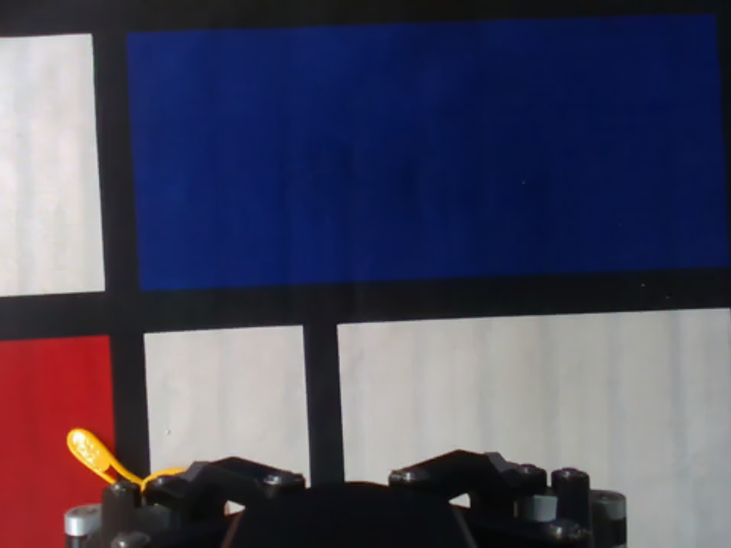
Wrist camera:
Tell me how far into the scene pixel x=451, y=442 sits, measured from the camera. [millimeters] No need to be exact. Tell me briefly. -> About 425 mm from the camera.
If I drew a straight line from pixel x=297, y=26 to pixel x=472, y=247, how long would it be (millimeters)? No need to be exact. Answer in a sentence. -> I get 173 mm.
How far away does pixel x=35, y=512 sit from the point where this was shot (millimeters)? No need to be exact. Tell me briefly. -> Around 421 mm.
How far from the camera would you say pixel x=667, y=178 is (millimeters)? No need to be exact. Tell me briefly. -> 426 mm, roughly.
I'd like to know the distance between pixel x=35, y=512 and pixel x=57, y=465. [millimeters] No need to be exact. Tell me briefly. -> Looks like 32 mm.
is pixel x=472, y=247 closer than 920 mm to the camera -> Yes.
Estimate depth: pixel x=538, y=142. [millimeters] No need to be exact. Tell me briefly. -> Roughly 424 mm from the viewpoint.
